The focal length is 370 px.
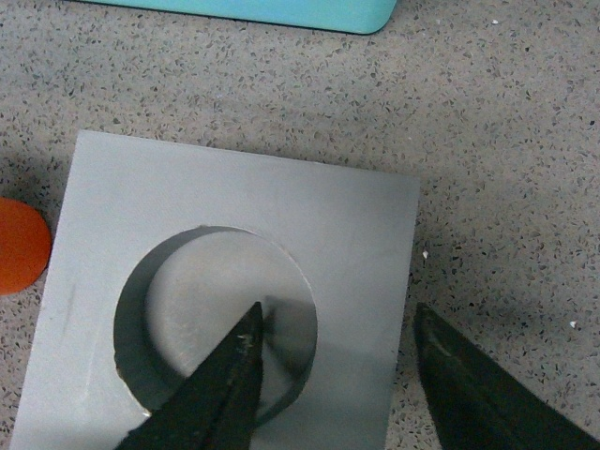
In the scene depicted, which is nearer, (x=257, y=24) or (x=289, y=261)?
(x=289, y=261)

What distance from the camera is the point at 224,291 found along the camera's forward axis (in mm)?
103

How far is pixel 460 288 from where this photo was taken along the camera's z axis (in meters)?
0.169

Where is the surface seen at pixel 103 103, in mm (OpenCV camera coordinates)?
(-96, -61, 180)

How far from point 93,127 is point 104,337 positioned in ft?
0.411

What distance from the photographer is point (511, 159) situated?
173 mm

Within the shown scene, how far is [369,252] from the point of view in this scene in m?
0.091

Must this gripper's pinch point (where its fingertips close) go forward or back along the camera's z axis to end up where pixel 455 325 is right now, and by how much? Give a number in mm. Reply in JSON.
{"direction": "forward", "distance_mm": 66}

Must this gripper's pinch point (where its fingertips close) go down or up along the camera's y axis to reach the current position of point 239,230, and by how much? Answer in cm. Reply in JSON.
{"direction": "up", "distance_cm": 2.2}

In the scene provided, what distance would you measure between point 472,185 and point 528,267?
0.148 ft

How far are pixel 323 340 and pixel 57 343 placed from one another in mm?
68

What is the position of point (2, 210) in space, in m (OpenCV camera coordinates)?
(-0.124, -0.008, 0.154)

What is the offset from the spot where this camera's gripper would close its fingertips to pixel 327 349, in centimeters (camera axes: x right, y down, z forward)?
(-0.1, 0.6, -1.1)

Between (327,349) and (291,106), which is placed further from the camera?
(291,106)

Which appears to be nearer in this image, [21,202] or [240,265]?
[240,265]

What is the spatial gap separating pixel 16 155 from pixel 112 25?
79 mm

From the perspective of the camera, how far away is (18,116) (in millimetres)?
182

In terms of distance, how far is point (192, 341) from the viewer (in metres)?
0.103

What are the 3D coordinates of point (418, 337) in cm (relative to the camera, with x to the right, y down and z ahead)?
(3.1, 2.8, 9.7)

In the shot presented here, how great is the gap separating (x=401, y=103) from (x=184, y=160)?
0.391 ft

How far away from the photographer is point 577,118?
6.86 inches

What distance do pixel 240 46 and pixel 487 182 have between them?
0.135m

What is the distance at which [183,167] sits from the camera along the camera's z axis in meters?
0.097

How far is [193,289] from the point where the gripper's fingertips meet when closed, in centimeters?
3.8

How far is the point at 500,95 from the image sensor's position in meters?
0.176
